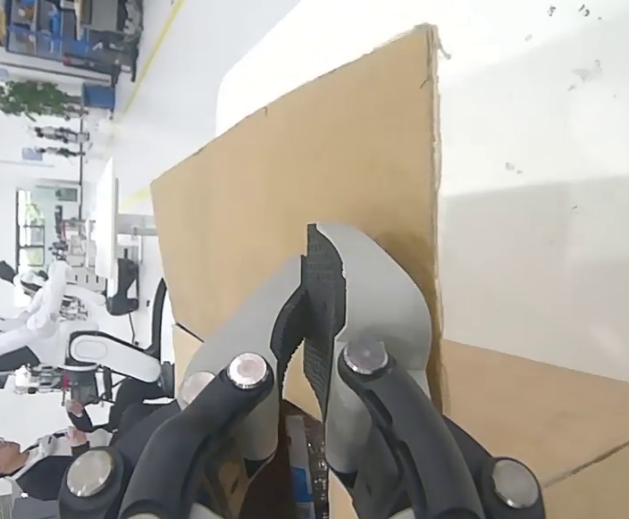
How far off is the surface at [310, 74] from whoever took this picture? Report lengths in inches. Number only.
18.7
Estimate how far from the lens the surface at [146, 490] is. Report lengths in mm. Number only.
61
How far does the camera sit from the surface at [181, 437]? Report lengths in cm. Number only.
7.0
